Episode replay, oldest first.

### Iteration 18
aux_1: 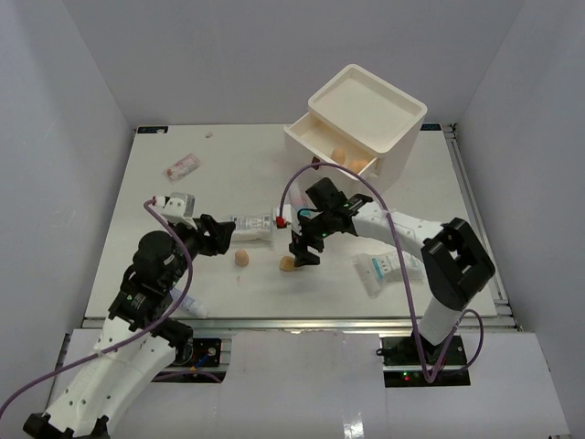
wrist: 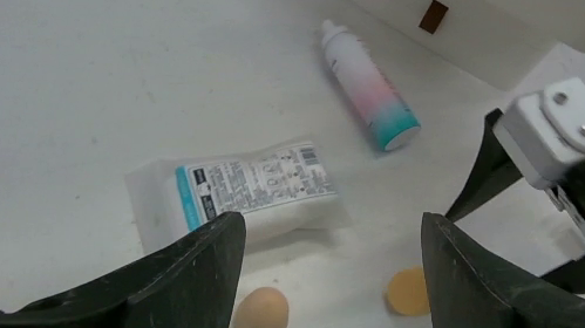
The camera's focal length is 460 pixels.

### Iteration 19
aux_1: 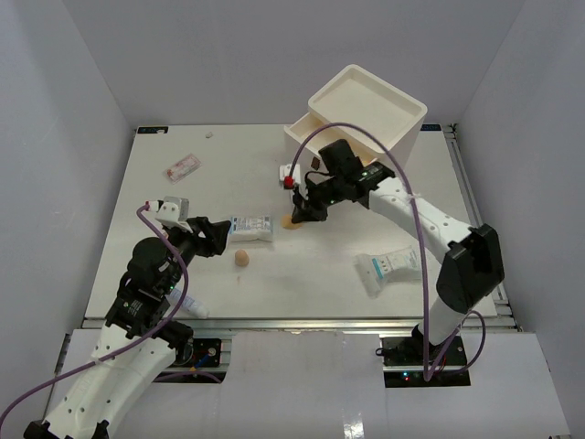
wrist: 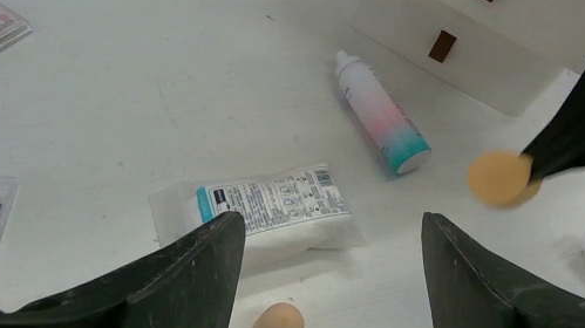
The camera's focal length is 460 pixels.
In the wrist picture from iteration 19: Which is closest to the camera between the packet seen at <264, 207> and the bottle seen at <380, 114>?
the packet
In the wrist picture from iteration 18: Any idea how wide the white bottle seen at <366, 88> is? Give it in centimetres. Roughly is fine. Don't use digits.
four centimetres
